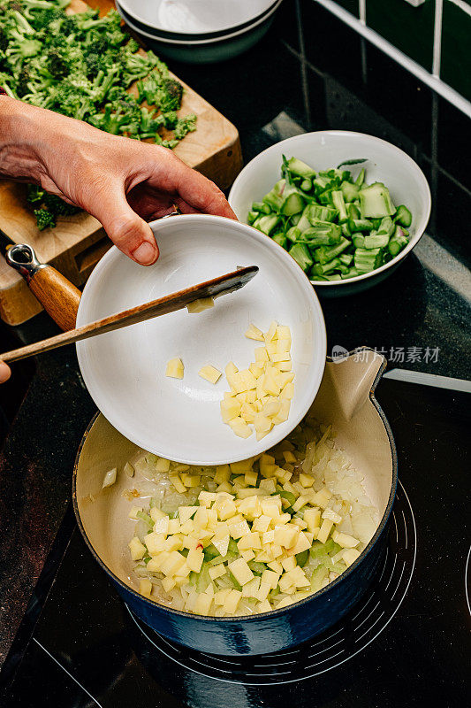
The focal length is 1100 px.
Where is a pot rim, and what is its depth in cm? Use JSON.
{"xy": [289, 606], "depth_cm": 60.3}
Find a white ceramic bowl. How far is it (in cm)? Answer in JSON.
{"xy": [195, 338], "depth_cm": 70.9}
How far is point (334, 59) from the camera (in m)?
0.973
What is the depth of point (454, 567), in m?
0.695
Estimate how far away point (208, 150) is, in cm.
87.5
